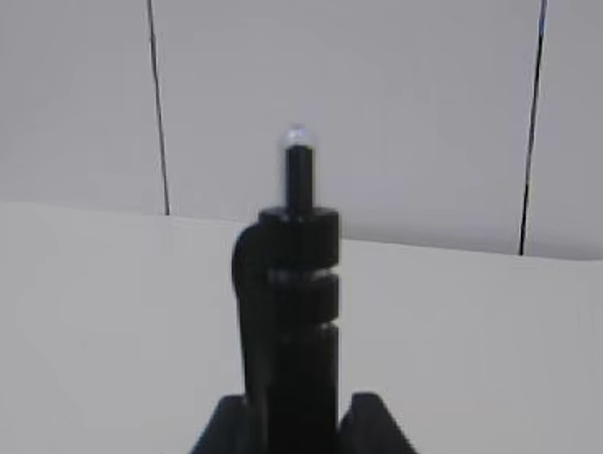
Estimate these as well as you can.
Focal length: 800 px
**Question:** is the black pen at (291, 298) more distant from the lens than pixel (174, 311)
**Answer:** Nope

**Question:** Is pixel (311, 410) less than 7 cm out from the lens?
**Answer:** Nope

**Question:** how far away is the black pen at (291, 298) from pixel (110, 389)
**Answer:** Approx. 51.3 cm

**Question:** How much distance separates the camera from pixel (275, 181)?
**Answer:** Approx. 89.7 cm

